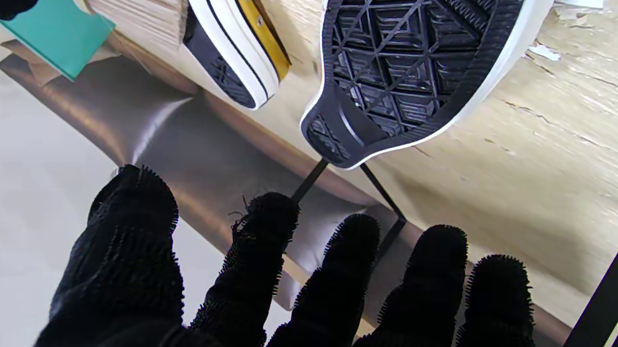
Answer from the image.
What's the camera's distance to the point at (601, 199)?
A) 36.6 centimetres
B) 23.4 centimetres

B)

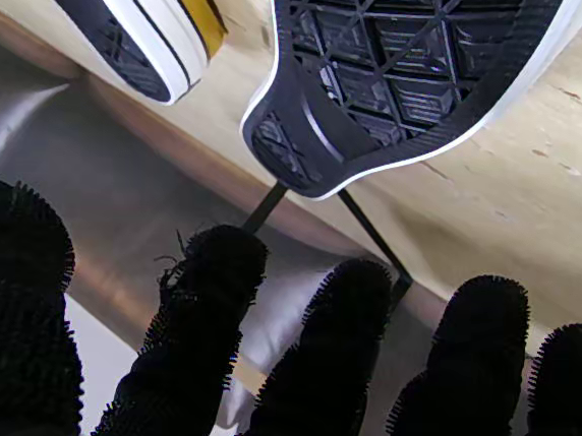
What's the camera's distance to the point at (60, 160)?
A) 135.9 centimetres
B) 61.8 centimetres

B)

